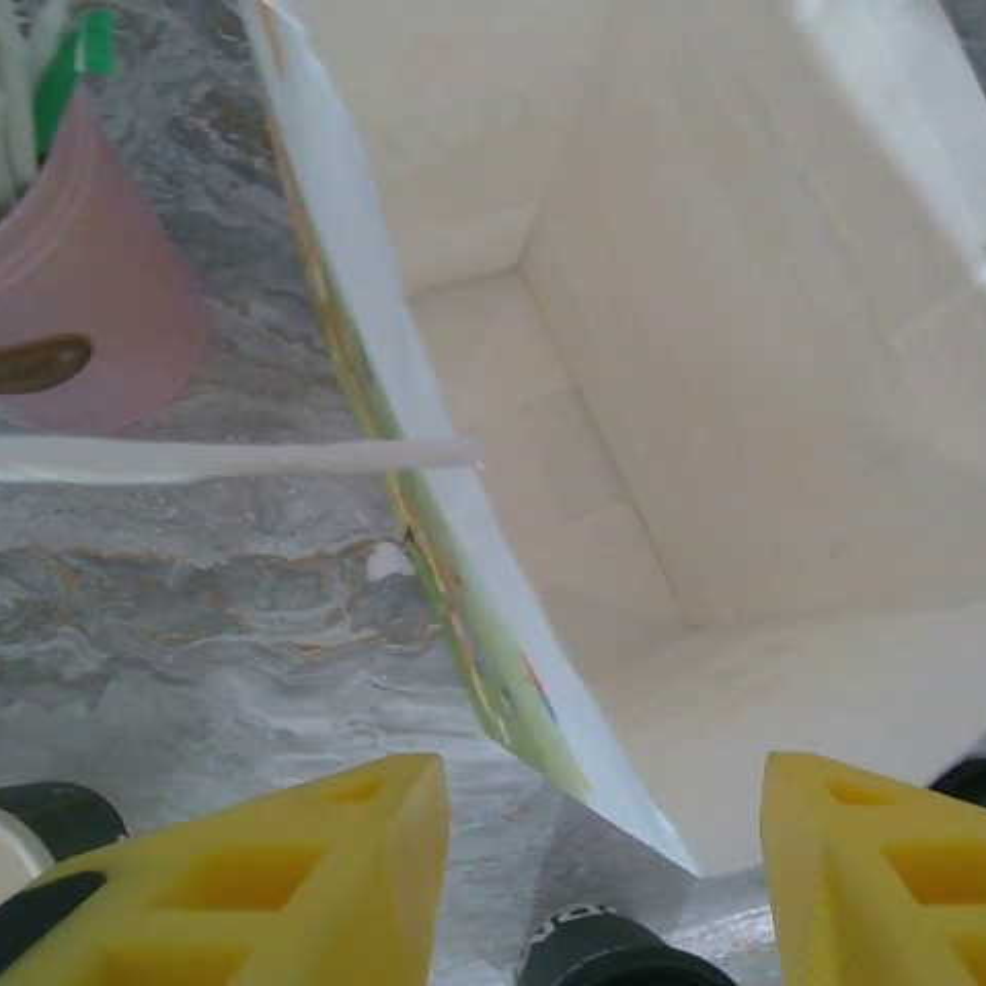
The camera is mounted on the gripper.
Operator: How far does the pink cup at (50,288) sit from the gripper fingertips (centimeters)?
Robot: 24.9
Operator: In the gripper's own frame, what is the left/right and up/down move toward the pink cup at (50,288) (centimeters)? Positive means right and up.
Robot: [-17.2, 2.3]
